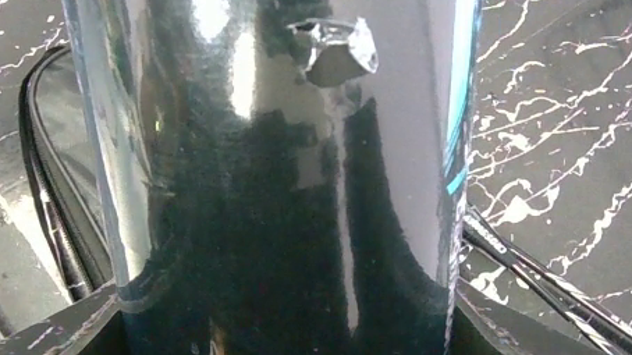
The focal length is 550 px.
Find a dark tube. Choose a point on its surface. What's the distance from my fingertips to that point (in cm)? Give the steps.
Where the fingertips would meet: at (294, 270), depth ≈ 14.9 cm
Dark tube: at (272, 13), depth ≈ 5.9 cm
Ahead = object depth - fingertip depth = 5.9 - 14.9 = -9.0 cm
Right of the fingertips ≈ -0.1 cm
Down from the fingertips ≈ -4.0 cm
Total distance = sqrt(ahead^2 + right^2 + down^2) = sqrt((-9.0)^2 + (-0.1)^2 + (-4.0)^2) = 9.8 cm
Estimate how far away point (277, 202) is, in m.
0.066
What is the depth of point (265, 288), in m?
0.070
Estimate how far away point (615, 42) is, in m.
0.400
